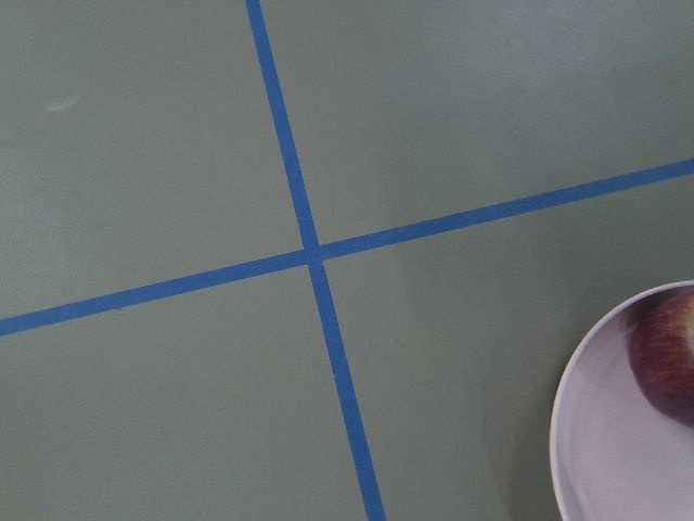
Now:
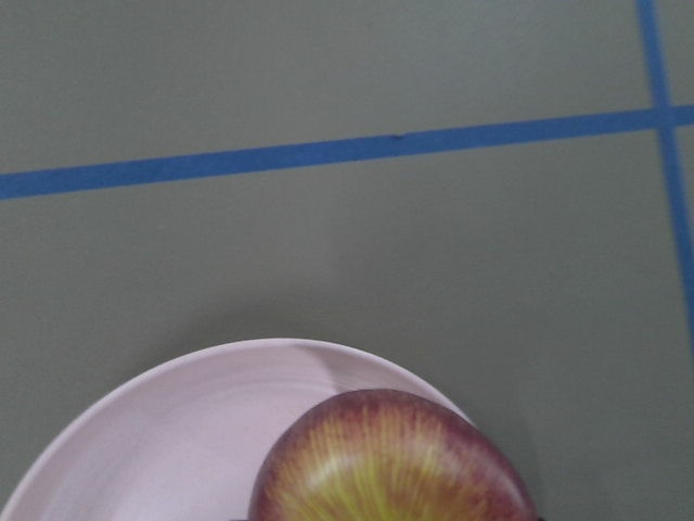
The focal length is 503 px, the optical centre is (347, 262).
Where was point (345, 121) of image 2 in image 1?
[666, 152]
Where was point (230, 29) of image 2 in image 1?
[584, 109]
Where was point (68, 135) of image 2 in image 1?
[506, 182]
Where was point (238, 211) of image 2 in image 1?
[615, 215]
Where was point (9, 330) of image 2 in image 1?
[496, 303]
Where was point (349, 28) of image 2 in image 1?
[654, 98]
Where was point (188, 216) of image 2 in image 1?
[586, 222]
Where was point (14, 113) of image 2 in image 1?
[472, 174]
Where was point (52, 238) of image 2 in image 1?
[509, 244]
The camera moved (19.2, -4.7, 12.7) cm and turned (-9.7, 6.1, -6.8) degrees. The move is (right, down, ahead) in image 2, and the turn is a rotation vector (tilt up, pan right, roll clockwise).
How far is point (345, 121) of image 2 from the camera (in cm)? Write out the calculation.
Same point in image 1: (666, 152)
Lens distortion: small
With the camera's turn undone = (666, 152) rotated by (9.7, -6.1, 6.8) degrees = (623, 104)
Disparity in x = 623 − 345 = 278 px
Pixels from centre = 623 − 347 = 276 px
Depth = (focal length × move right − pixels from centre × move ahead) ÷ disparity = (503 × 19.2 − 276 × 12.7) ÷ 278 = (9657.6 − 3505.2) ÷ 278 = 6152.4 ÷ 278 = 22.1 cm
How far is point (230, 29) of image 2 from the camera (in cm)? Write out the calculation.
Same point in image 1: (584, 109)
Lens distortion: small
With the camera's turn undone = (584, 109) rotated by (9.7, -6.1, 6.8) degrees = (555, 47)
Disparity in x = 555 − 230 = 325 px
Pixels from centre = 555 − 347 = 208 px
Depth = (focal length × move right − pixels from centre × move ahead) ÷ disparity = (503 × 19.2 − 208 × 12.7) ÷ 325 = (9657.6 − 2641.6) ÷ 325 = 7016 ÷ 325 = 21.6 cm
